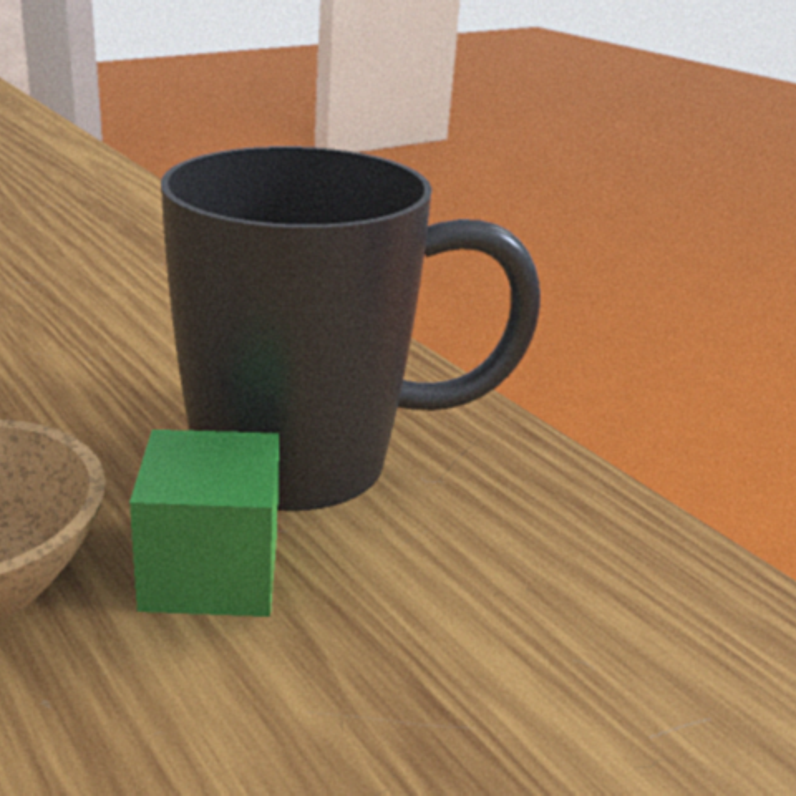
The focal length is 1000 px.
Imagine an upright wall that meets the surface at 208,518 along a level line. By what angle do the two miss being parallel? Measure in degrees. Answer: 0
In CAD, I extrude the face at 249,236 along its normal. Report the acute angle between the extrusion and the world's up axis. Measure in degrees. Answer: 89
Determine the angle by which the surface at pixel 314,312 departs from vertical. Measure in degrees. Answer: 2
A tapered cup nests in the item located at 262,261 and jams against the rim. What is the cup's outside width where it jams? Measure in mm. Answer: 79
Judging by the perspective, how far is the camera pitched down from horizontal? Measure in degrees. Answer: 29
